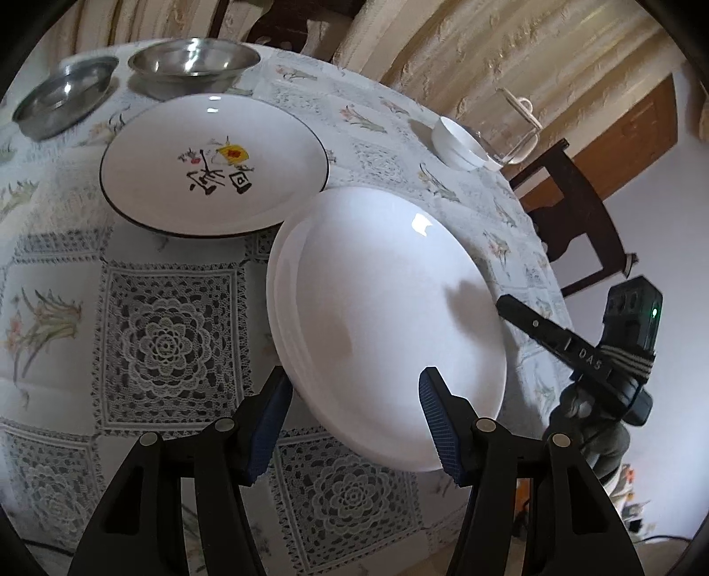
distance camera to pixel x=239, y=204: 177 mm.
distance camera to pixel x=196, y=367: 131 mm.
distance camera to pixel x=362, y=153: 294 mm.
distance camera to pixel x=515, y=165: 663 mm.
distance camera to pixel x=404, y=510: 150 mm.
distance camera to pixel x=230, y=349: 143 mm.
